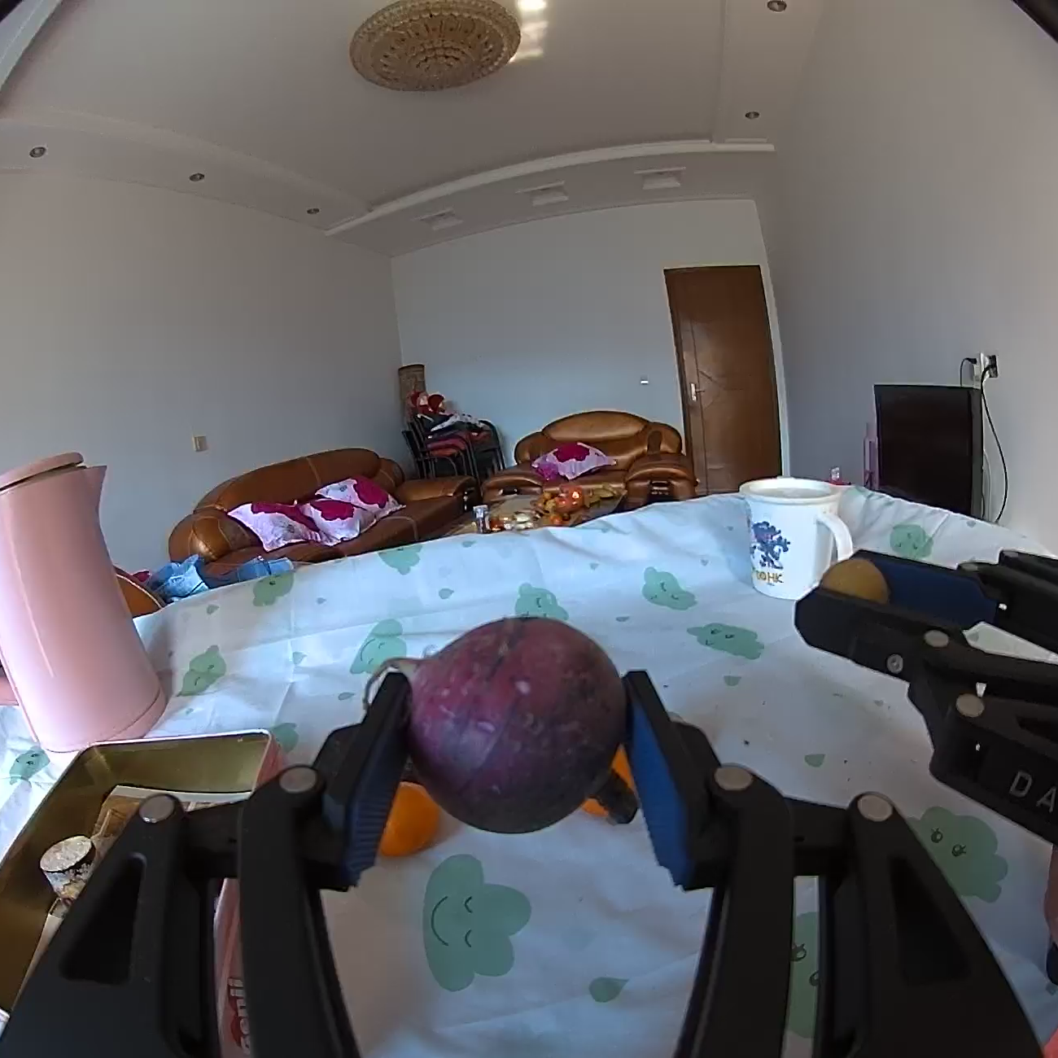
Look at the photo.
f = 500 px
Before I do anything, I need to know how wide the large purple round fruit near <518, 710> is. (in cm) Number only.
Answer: 4.4
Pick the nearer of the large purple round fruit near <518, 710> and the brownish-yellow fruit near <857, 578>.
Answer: large purple round fruit
